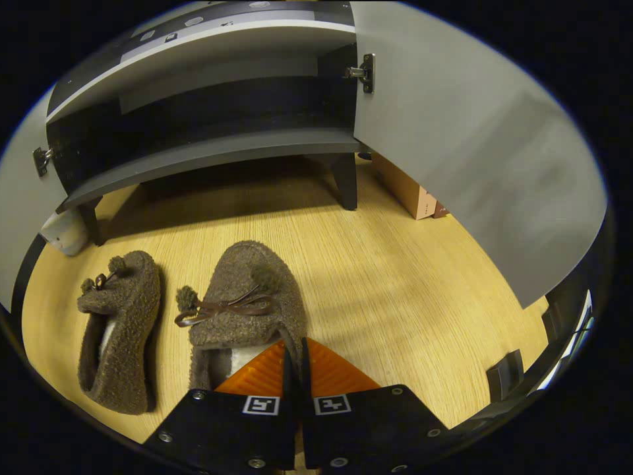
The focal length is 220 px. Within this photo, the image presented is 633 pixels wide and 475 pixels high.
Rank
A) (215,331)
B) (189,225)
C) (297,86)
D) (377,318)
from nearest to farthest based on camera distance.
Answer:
(215,331)
(377,318)
(189,225)
(297,86)

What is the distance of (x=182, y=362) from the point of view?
0.468 ft

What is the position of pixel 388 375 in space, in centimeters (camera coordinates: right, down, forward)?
(7.1, 14.3, 15.0)

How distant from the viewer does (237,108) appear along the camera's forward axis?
15.26 inches

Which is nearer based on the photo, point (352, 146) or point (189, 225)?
point (352, 146)

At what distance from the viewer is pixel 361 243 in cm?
27.6

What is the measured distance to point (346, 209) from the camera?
32.9 cm

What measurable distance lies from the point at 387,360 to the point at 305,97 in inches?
22.67

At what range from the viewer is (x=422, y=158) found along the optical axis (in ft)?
0.484

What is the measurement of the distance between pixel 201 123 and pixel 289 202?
13.35 inches

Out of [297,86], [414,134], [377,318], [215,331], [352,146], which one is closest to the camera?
[215,331]

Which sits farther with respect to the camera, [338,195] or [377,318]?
[338,195]

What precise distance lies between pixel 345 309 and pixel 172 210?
355mm

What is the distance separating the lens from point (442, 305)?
0.206m

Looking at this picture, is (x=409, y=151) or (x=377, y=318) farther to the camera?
(x=377, y=318)

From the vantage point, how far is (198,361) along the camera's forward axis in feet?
0.343

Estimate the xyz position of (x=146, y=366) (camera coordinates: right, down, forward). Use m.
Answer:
(-0.175, 0.157, 0.127)

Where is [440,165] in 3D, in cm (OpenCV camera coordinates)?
(9.4, -6.1, 13.1)

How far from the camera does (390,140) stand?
0.180m

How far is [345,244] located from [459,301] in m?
0.174

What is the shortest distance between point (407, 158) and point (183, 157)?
0.251m

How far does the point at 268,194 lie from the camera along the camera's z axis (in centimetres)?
35.6

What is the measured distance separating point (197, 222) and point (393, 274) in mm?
301
